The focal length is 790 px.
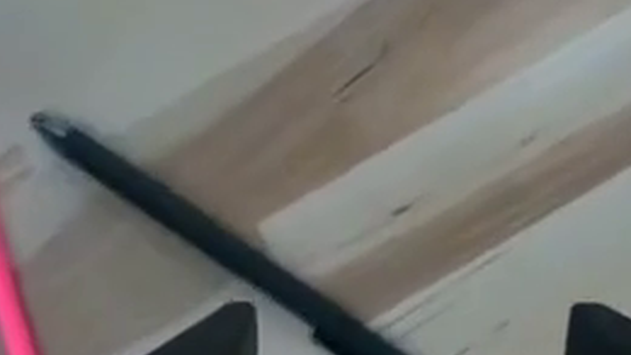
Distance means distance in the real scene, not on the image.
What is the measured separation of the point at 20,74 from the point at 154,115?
0.040 meters

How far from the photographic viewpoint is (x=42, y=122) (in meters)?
0.234

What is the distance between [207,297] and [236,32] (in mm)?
81

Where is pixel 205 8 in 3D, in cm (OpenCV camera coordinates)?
(-3.2, -5.0, 23.6)

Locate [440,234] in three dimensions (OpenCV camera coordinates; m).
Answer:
(0.040, 0.018, 0.246)

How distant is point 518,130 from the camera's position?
0.802 feet

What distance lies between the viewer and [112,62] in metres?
0.236

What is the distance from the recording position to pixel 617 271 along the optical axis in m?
0.250

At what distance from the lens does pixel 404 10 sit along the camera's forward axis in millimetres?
240

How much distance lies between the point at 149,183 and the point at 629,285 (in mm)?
156

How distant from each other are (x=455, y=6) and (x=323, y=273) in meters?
0.091

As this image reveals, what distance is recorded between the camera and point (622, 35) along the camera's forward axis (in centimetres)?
24.4

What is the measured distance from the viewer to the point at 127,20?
235 mm

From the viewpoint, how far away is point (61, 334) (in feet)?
0.792

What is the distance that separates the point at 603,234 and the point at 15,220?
182mm

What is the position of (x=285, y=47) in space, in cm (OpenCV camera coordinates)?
(-0.9, -3.9, 23.8)

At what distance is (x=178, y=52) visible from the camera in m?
0.237

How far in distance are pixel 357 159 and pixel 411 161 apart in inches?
0.66
